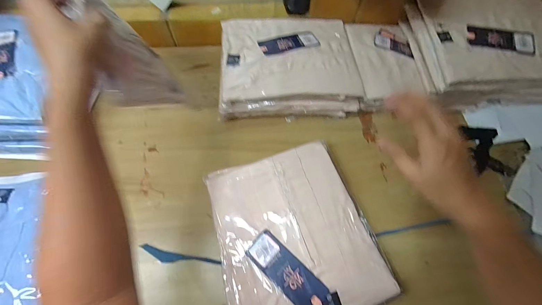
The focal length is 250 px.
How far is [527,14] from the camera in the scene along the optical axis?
0.479 m

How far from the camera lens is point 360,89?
1.541ft

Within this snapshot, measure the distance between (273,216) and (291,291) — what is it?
0.103 meters

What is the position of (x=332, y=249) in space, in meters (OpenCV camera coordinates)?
(0.090, 0.141, 0.366)

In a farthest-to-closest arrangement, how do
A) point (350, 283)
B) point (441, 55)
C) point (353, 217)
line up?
point (441, 55)
point (353, 217)
point (350, 283)

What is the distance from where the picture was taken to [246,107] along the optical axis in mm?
456

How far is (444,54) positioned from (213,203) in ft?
1.552

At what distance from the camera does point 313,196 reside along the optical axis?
1.302 ft

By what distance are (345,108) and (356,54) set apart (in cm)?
12.1

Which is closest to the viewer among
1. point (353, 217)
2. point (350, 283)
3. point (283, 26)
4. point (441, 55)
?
point (350, 283)

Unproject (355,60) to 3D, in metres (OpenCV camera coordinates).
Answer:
(0.169, -0.184, 0.504)

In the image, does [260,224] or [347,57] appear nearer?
[260,224]

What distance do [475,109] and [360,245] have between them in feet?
1.267

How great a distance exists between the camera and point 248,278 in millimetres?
347

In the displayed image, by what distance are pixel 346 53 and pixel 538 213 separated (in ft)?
1.378

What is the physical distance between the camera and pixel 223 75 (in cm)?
45.5

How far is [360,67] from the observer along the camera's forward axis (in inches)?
19.62

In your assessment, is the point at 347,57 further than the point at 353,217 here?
Yes

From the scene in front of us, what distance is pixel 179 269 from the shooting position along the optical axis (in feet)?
1.275

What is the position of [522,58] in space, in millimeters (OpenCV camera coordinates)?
(450, -168, 451)

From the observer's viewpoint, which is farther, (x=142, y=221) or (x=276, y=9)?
(x=276, y=9)

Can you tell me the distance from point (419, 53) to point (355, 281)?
444 mm

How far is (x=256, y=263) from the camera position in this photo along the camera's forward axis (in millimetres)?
354
